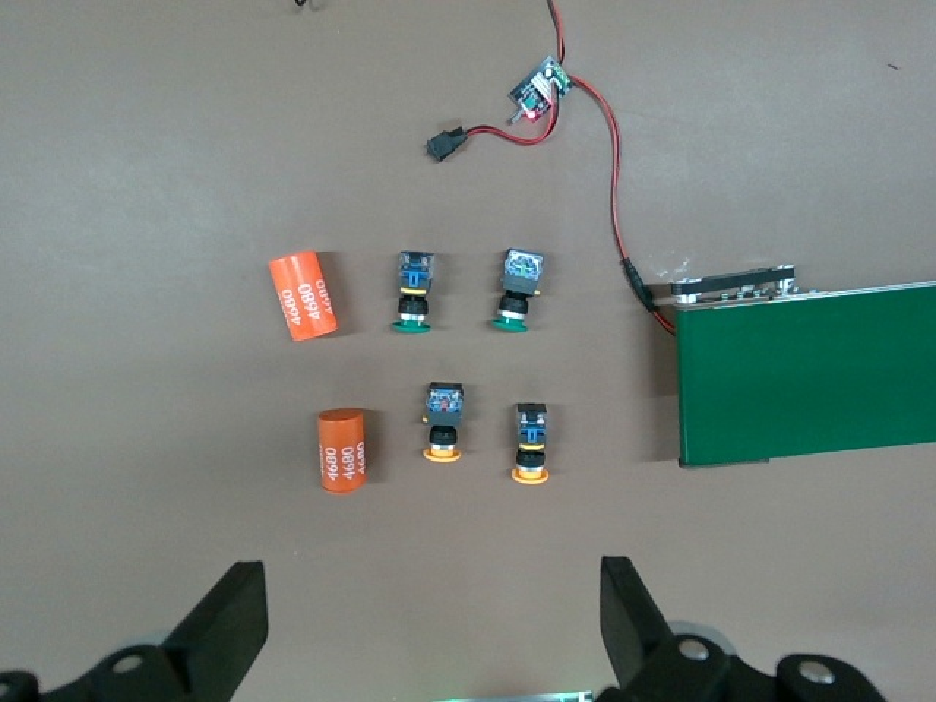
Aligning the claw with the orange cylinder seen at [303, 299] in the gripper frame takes 152 mm left and 84 mm up.
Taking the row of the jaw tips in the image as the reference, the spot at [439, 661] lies below it.
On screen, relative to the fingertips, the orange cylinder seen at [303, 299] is higher.
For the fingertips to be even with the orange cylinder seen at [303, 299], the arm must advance 385 mm.
